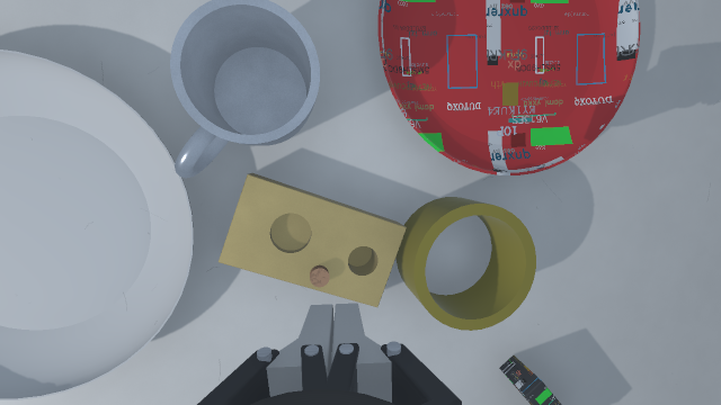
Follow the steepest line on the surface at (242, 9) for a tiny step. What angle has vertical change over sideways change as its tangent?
88 degrees.
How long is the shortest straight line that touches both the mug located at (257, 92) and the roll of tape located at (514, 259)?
10.8cm.
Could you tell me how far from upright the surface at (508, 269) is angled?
0 degrees.
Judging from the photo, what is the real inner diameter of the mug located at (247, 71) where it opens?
6.8cm.
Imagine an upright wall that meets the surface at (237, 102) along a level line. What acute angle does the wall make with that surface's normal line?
0 degrees.
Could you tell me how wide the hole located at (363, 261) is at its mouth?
2.2cm.
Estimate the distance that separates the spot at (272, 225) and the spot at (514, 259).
18.3cm.
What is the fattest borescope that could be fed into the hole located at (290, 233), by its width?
2.9cm.
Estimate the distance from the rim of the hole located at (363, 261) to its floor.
2.4cm.
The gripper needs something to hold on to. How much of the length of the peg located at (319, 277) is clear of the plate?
0.8cm.
